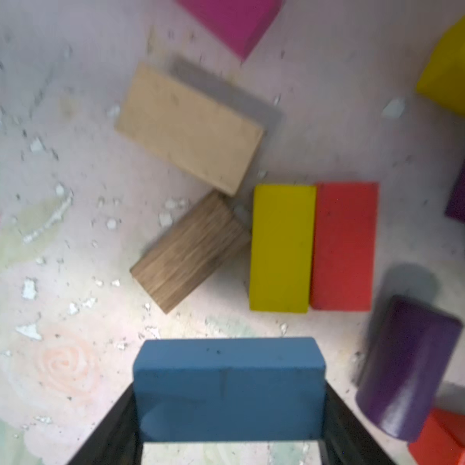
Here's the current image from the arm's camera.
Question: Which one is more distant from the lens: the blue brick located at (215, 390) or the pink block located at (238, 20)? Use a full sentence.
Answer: Checking the blue brick located at (215, 390) against the pink block located at (238, 20), the farther from the camera turns out to be the pink block.

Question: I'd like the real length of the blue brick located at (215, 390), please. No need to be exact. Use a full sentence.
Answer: The actual length of the blue brick located at (215, 390) is close to 59 millimetres.

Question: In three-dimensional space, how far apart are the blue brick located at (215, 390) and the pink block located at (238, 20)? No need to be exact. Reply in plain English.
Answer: Straight-line distance, the blue brick located at (215, 390) to the pink block located at (238, 20): 139 millimetres.

